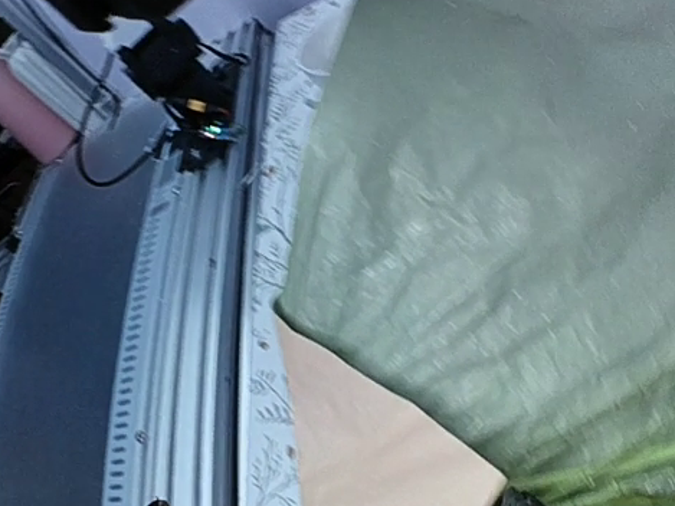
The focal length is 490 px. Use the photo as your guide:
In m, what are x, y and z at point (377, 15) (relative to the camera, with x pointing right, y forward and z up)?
(0.029, 0.325, 0.171)

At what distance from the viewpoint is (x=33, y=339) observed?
1.782ft

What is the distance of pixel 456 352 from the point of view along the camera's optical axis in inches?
11.02

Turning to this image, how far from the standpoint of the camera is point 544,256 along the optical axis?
26.6 cm

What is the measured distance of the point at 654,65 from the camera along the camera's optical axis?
27.1 cm

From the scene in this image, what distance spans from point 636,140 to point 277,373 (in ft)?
0.94

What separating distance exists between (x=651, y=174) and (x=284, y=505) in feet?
1.00

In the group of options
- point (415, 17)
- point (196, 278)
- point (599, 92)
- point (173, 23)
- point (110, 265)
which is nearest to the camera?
point (599, 92)

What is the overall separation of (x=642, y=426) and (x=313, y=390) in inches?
7.94

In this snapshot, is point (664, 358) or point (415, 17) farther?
point (415, 17)

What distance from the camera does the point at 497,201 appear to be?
0.941ft

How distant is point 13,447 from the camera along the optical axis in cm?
45.6

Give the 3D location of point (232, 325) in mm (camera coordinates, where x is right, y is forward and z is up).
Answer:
(-84, 385, -58)

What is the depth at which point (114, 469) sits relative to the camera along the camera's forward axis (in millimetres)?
362

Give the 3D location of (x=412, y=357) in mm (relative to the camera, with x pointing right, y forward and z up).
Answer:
(46, 294, -64)

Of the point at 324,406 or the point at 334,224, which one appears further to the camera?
the point at 334,224

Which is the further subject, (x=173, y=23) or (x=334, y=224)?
(x=173, y=23)

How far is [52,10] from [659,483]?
0.93 meters

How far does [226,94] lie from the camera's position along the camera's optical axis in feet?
1.84

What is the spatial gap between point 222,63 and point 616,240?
56.3 centimetres

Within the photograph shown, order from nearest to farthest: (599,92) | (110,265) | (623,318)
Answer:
(623,318) < (599,92) < (110,265)

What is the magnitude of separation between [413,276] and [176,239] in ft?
0.91

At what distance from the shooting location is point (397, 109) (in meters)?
0.31
